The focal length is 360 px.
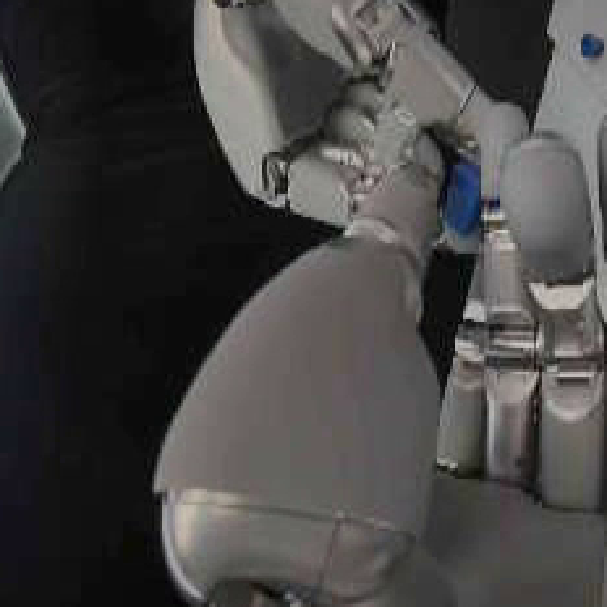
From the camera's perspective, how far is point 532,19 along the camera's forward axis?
0.839ft

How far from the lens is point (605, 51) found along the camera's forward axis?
153 mm

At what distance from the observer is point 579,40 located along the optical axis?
175mm

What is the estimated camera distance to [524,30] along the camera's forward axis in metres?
0.28
